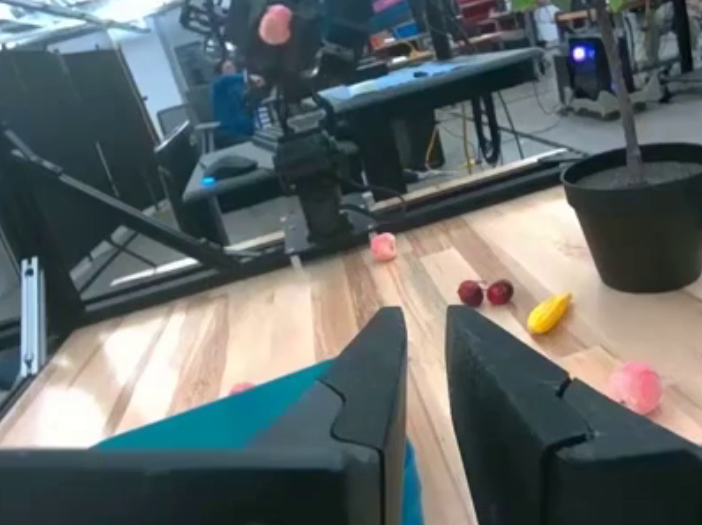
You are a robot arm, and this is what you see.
How big is the gap between the gripper tips and the red strawberry seen at 500,293 in centimeters?
41.7 cm
